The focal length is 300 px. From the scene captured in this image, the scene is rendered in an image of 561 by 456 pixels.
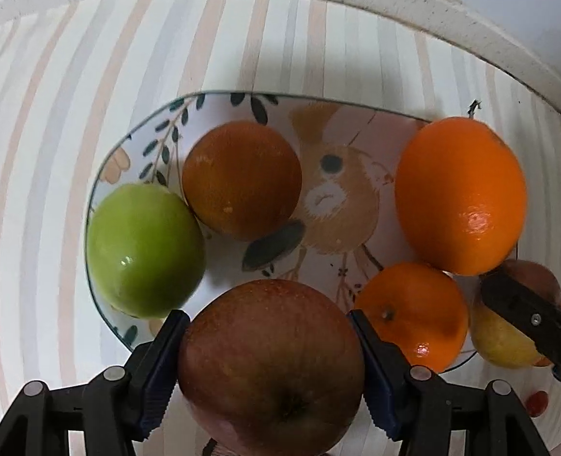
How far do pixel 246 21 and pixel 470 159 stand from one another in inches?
7.03

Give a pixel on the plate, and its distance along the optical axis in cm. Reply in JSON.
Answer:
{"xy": [215, 111], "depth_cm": 14.8}

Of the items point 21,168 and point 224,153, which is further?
point 21,168

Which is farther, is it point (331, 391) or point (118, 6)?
point (118, 6)

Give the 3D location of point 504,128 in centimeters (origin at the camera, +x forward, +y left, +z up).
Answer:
(20.6, -20.8, 9.3)

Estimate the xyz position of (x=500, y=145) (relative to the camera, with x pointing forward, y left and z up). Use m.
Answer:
(0.106, -0.103, 0.039)

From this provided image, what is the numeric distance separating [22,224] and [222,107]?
0.16 metres

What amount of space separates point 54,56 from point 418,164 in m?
0.27

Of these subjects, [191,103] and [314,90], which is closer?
[191,103]

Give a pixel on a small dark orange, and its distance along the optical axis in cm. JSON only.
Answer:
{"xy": [241, 179], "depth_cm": 11.3}

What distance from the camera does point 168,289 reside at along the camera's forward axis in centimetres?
11.1

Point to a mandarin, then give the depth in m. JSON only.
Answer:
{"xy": [413, 314], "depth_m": 0.109}

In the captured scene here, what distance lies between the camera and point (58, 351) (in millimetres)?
144

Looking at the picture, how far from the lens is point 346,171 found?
0.17m

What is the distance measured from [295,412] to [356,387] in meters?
0.02

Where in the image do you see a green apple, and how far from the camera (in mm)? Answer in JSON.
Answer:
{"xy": [144, 249], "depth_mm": 104}

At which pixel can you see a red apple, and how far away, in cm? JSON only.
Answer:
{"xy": [270, 372], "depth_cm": 7.2}

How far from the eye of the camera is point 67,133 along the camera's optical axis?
0.515ft

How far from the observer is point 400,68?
193 millimetres

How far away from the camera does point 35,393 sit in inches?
2.03

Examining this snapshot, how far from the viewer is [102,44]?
0.540 ft

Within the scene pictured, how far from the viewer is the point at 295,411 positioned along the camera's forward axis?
0.07m

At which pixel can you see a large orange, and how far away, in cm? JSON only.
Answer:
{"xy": [462, 196], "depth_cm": 10.6}
